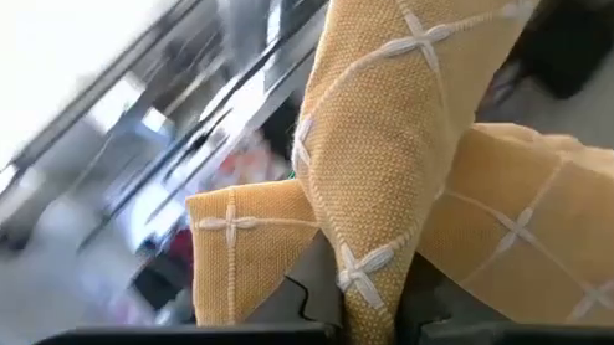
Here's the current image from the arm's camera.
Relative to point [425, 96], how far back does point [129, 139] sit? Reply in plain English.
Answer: The additional distance from the camera to point [129, 139], beyond point [425, 96], is 407.9 centimeters.
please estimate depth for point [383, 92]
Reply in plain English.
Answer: Point [383, 92] has a depth from the camera of 8.5 centimeters.
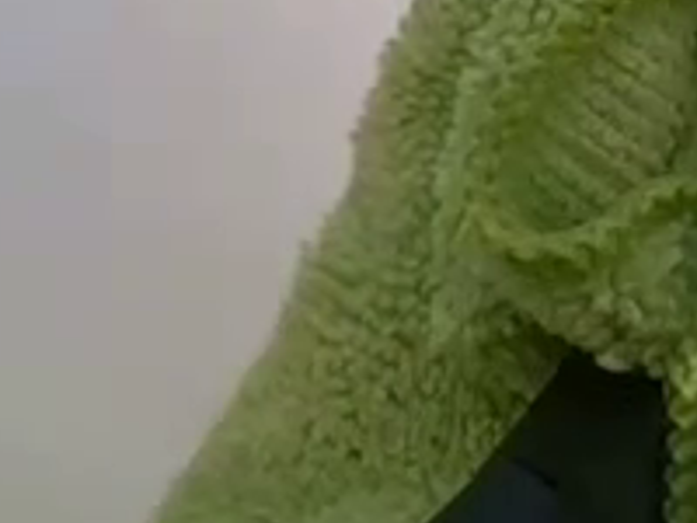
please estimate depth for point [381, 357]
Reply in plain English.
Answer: Point [381, 357] has a depth from the camera of 10.3 centimeters.
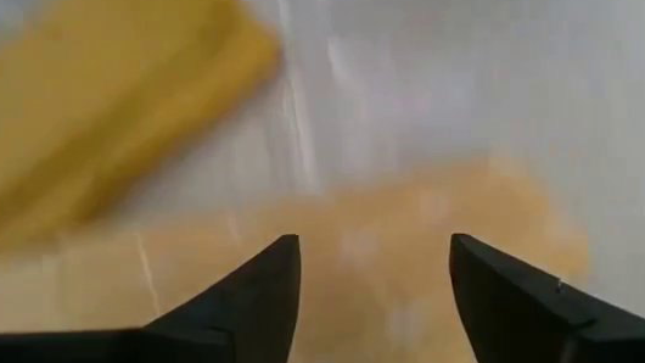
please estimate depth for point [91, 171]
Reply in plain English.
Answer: Point [91, 171] has a depth from the camera of 18.9 centimeters.
